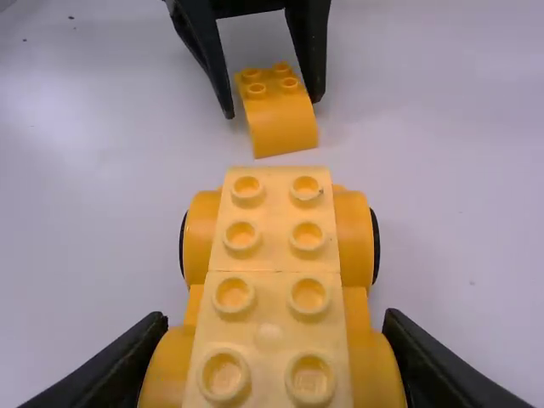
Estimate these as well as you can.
Prompt: how wide the yellow block at x=280, y=116 is? No need to be exact.
Response: 31 mm

Prompt: Who's farther from the camera here, the dark wheel at x=372, y=216 or the yellow block at x=280, y=116?
Response: the yellow block

Prompt: how far is it the dark wheel at x=372, y=216 to the yellow block at x=280, y=116
No need to be exact.
Response: 75 mm

